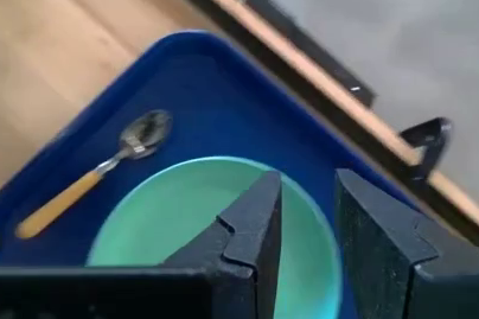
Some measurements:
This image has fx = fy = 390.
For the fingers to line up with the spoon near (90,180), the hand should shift 21 cm left.
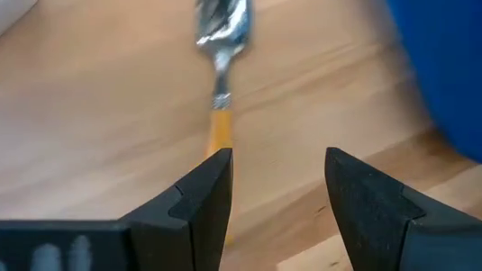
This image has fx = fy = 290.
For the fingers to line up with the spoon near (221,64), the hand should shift 4 cm left.
